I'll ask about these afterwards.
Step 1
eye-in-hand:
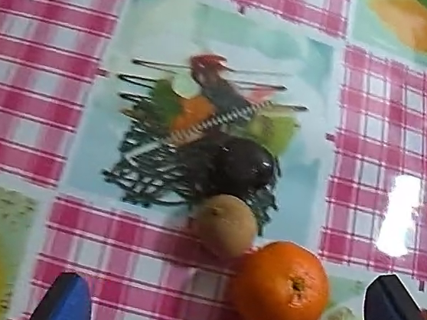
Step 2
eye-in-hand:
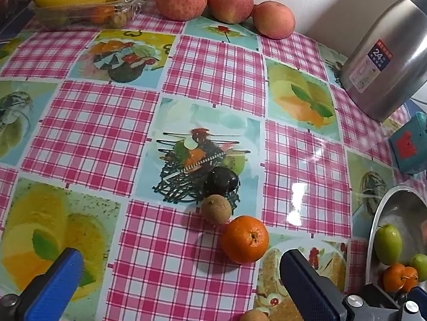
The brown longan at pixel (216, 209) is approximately 27 millimetres in width.
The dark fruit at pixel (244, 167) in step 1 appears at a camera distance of 202 millimetres.
